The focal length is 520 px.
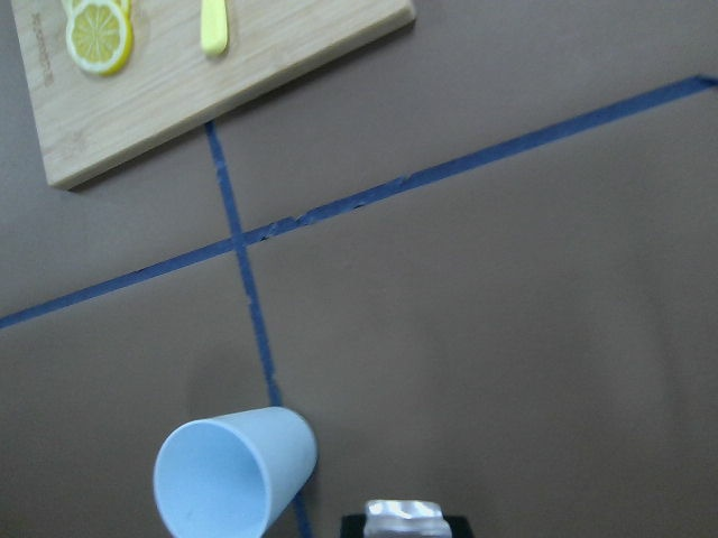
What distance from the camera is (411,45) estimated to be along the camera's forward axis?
1.126 ft

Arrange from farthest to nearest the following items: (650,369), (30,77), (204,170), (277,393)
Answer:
(30,77) > (204,170) > (277,393) > (650,369)

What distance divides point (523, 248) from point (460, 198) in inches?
1.95

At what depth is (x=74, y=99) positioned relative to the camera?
1.403ft

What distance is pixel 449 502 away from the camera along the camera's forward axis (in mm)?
325

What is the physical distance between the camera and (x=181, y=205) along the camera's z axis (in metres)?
0.40

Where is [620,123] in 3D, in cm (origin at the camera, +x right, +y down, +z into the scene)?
(15.0, -8.3, 29.8)

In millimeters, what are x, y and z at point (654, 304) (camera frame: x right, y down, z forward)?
(164, 21, 289)

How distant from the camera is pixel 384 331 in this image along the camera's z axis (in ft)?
1.13

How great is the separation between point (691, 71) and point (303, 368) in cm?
29.7

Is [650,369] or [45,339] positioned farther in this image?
[45,339]

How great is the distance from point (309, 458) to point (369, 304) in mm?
110

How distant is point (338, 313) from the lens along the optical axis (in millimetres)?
356

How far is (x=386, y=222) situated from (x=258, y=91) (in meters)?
0.14

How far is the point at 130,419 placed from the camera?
0.42 m

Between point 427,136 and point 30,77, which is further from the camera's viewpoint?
point 30,77

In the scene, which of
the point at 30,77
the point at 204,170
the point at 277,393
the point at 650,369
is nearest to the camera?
the point at 650,369

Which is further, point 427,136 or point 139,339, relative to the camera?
point 139,339

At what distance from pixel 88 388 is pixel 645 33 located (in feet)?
1.56

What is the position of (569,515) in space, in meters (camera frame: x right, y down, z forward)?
(0.121, 0.144, 0.301)

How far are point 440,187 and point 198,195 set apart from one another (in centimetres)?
18.8

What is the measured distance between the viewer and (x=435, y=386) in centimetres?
33.1

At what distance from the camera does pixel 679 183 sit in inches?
11.29
